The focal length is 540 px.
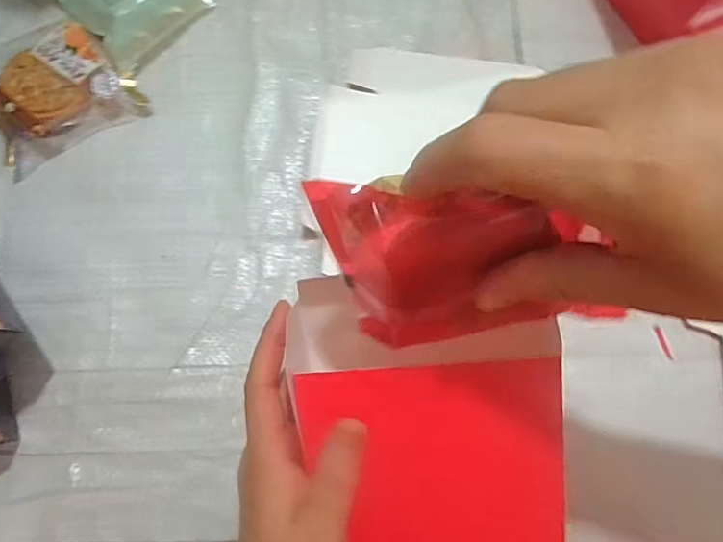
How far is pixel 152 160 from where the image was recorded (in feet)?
1.440

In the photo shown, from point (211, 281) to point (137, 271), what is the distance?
61mm

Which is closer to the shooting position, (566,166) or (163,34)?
(566,166)

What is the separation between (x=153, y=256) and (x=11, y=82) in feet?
0.589

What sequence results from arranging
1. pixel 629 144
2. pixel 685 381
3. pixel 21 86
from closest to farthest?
pixel 629 144 → pixel 21 86 → pixel 685 381

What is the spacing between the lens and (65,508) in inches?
14.49

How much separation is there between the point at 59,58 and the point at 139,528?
36.2 centimetres

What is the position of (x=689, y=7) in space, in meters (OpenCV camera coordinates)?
(0.246, -0.202, 0.425)

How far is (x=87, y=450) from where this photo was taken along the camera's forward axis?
38.2cm

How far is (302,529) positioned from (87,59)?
15.09 inches

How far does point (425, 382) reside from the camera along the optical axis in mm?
277

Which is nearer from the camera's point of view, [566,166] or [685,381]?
[566,166]

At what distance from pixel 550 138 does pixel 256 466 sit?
216 mm

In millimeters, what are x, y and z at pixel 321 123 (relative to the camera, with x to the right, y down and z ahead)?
(-34, -120, 429)

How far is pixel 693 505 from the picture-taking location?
430 mm

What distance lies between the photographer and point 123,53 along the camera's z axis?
0.423m

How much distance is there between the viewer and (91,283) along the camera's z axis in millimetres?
415

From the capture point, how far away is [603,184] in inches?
5.76

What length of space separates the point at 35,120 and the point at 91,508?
0.296m

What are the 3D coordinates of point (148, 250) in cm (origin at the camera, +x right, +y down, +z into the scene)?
(-17.4, -1.7, 42.3)

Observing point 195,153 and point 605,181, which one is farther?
point 195,153

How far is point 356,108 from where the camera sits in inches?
17.29

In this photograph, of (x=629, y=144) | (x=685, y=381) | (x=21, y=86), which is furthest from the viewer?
(x=685, y=381)
